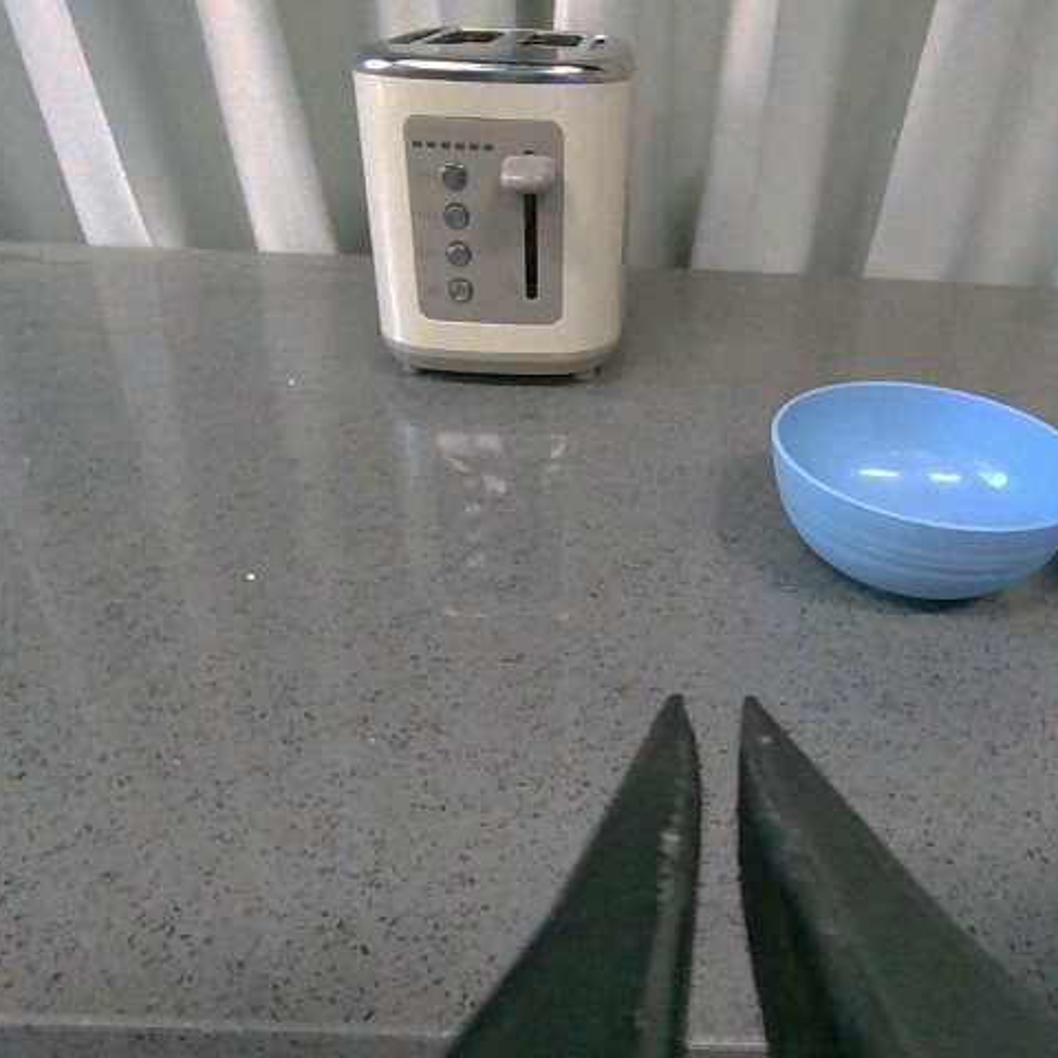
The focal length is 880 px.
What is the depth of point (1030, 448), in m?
0.402
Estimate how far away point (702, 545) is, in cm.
40.7
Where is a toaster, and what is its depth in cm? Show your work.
Pixel: (492, 131)
Opposite edges: (366, 196), (624, 205)
Span in the image = √((624 - 366)² + (205 - 196)²) = 258 px
Actual span ≈ 14.6 cm
Distance = focal length · actual span / span in the image = 880 · 14.6 / 258 = 49.8 cm
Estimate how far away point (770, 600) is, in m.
0.372
